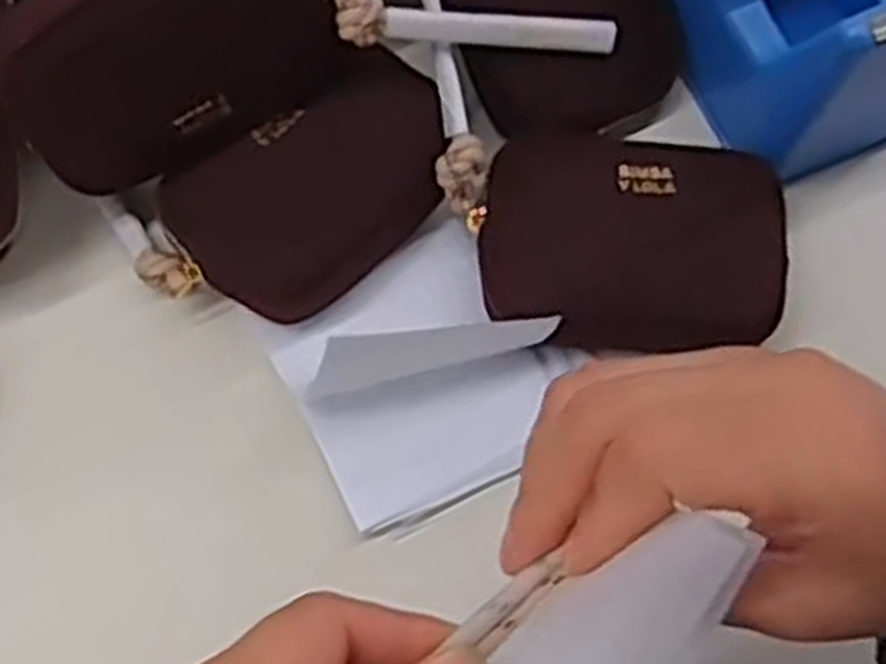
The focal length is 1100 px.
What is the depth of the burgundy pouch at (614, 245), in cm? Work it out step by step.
Opposite edges: (476, 245), (787, 245)
Actual span ~ 11.9 cm
Span in pixels = 787 - 476 = 311 px
Depth = focal length * actual span / span in pixels = 1100 * 11.9 / 311 = 42.1 cm
